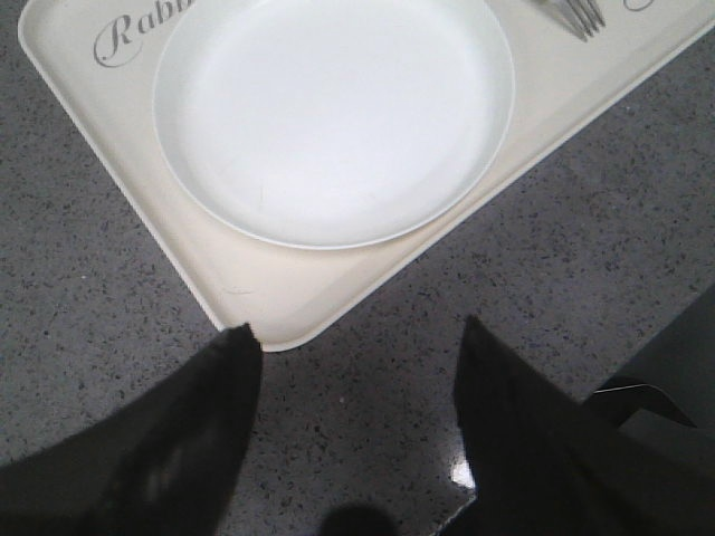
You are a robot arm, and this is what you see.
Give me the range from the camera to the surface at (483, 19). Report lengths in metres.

0.294 metres.

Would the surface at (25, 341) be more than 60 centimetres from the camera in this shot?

Nope.

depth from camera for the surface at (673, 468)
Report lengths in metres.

0.070 metres.

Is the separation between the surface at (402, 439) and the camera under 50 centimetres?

Yep.

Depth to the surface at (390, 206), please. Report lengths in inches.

10.8 inches.

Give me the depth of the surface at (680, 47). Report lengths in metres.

0.293 metres.

